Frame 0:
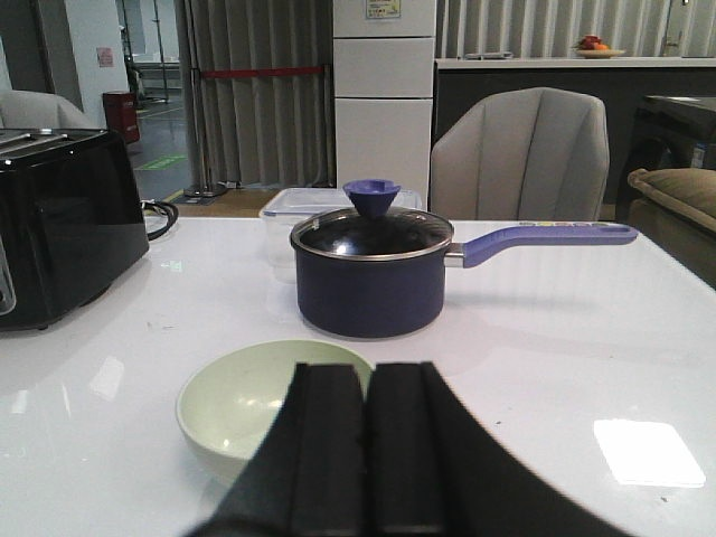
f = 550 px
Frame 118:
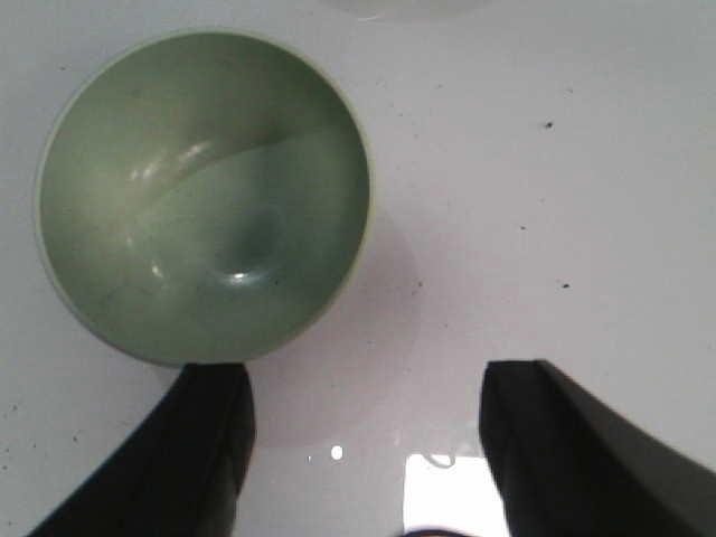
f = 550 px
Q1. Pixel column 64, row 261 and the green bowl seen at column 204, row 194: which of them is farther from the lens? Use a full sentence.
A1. Of pixel column 64, row 261 and the green bowl seen at column 204, row 194, the one sitting further away is the green bowl seen at column 204, row 194.

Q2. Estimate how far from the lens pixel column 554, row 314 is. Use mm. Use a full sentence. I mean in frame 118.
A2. From the lens, pixel column 554, row 314 is about 270 millimeters away.

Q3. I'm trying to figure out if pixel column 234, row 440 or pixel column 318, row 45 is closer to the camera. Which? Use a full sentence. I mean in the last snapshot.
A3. Of pixel column 234, row 440 and pixel column 318, row 45, the lower depth value goes to pixel column 234, row 440.

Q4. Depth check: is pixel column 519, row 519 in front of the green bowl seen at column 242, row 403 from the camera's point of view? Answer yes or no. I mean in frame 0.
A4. Yes

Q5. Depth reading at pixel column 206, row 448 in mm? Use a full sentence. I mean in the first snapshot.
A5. The camera is separated from pixel column 206, row 448 by 323 millimeters.

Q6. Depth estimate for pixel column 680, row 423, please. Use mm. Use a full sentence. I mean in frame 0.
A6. The camera sees pixel column 680, row 423 at a depth of 422 millimeters.

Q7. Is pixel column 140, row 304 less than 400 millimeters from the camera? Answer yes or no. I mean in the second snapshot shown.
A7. Yes

